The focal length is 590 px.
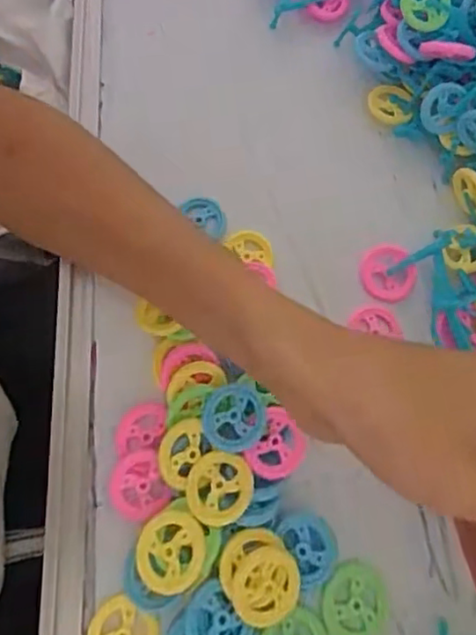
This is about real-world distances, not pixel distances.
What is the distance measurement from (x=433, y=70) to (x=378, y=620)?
27.1 centimetres

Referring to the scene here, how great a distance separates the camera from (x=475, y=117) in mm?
297

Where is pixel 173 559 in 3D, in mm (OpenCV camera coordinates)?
(-25, 95, 293)

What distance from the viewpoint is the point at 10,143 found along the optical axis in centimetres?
27.9

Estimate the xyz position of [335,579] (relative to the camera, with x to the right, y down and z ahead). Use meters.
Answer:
(0.046, 0.111, 0.307)

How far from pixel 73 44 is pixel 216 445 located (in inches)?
9.93

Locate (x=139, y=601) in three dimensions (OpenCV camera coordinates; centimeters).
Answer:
(-4.0, 11.4, 30.3)

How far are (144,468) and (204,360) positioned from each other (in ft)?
0.178

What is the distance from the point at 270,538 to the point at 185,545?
37mm

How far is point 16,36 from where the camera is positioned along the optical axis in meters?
0.363

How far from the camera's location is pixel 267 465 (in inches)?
11.91

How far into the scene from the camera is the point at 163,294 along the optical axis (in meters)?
0.267

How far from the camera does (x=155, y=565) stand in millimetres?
294

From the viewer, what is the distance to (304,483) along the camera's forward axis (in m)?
0.317

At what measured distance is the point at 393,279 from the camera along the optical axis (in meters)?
0.321

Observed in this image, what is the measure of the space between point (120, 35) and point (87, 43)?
0.022 meters

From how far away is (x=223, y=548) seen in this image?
299mm

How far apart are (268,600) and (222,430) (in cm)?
7.0
